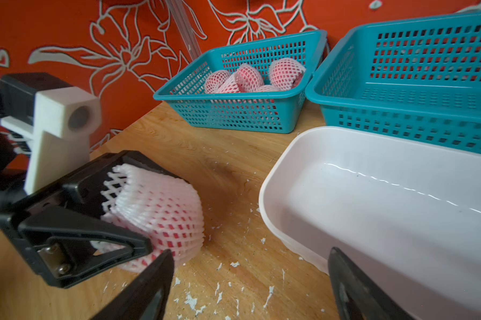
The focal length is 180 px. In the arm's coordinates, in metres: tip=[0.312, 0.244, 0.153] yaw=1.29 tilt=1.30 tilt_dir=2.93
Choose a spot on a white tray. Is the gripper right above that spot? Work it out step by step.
White tray: at (412, 204)
Going straight down, the gripper lands at: (285, 311)
Error right in the picture ≈ 0.165 m
Error up in the picture ≈ 0.089 m
Picture right, in the arm's axes = (cos(yaw), sin(yaw)) = (cos(1.29), sin(1.29)) = (0.277, 0.961)
Picture up, in the arm's axes = (-sin(yaw), cos(yaw)) = (-0.961, 0.277)
Move = error right · picture right + error up · picture up = 0.165 · (0.277, 0.961) + 0.089 · (-0.961, 0.277) = (-0.040, 0.183) m
Target = tip + move = (0.312, 0.244) + (-0.040, 0.183) = (0.272, 0.427) m
Distance to move = √((-0.040)² + 0.183²) = 0.187 m
Lined up (within 0.02 m)? 0.187 ≥ 0.02, so no
